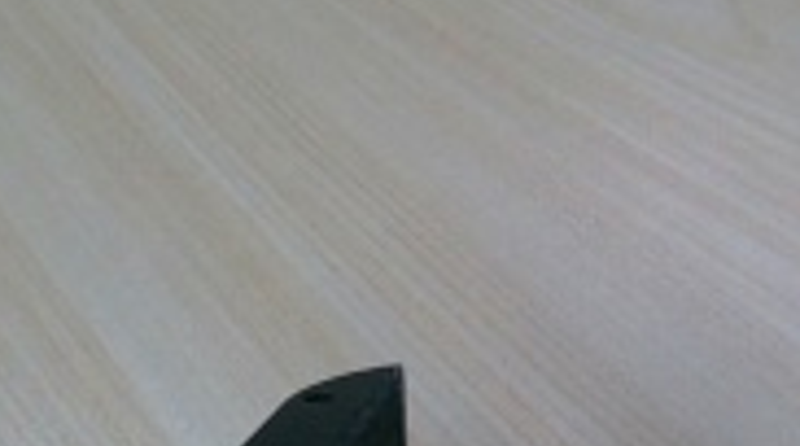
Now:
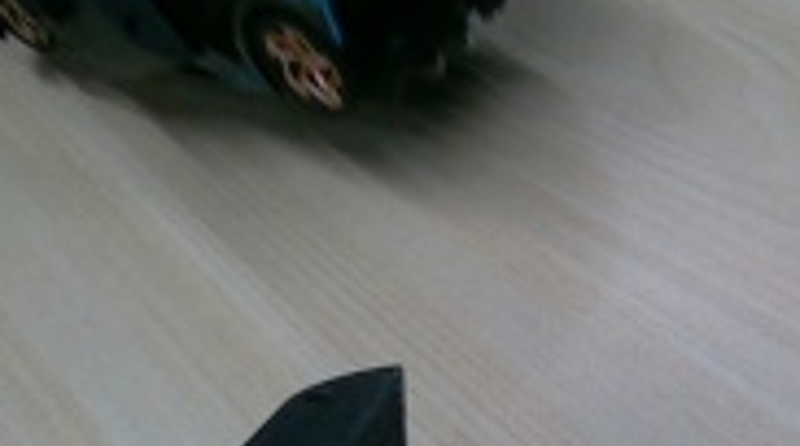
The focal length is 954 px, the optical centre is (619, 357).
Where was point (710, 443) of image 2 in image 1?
[786, 416]
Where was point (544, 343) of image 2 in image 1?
[604, 297]
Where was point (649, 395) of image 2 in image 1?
[719, 360]
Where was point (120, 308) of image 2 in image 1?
[145, 240]
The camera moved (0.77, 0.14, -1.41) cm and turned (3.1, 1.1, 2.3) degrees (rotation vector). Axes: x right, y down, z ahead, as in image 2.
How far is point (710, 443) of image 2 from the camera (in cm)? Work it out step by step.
Same point in image 1: (786, 416)
Lens distortion: small
Corrected for the turn = (786, 416) rotated by (-3.1, -1.1, -2.3) degrees = (771, 461)
Disparity in x = 771 - 710 = 61 px
Pixels from centre = 771 - 619 = 152 px
Depth = (focal length · move right - pixels from centre · move ahead) / disparity = (954 · 0.77 - 152 · (-1.41)) / 61 = (734.58 - (-214.32)) / 61 = 948.9 / 61 = 15.6 cm
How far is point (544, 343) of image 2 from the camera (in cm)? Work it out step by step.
Same point in image 1: (604, 297)
Lens distortion: small
Corrected for the turn = (604, 297) rotated by (-3.1, -1.1, -2.3) degrees = (584, 350)
Disparity in x = 584 - 544 = 40 px
Pixels from centre = 584 - 619 = -35 px
Depth = (focal length · move right - pixels from centre · move ahead) / disparity = (954 · 0.77 - (-35) · (-1.41)) / 40 = (734.58 - 49.35) / 40 = 685.23 / 40 = 17.1 cm
